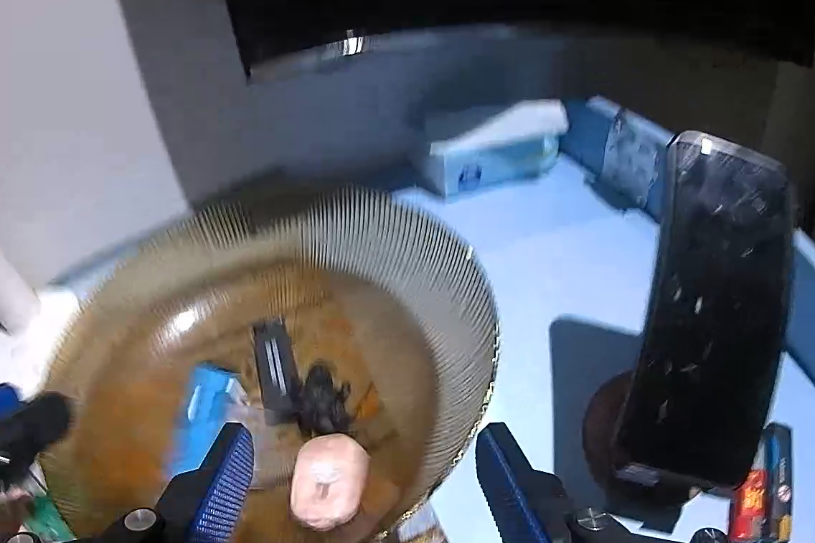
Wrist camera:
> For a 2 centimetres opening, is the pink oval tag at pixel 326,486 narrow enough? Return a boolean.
false
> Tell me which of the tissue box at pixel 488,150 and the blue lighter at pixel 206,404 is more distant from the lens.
The tissue box.
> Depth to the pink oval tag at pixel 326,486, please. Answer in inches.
Close to 8.5 inches.
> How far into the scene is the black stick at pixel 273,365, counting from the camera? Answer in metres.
I'd say 0.279 metres.
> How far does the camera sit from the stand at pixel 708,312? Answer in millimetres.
Somewhere near 148 millimetres.
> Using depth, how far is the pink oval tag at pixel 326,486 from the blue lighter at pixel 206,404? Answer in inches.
Best guess: 3.2 inches.
